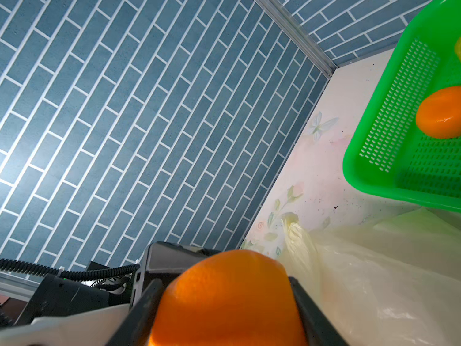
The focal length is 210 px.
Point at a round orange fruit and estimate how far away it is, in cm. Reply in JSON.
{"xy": [451, 111], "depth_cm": 30.9}
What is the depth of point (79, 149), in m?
0.56
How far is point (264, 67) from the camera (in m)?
0.69
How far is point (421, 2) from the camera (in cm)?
45.8
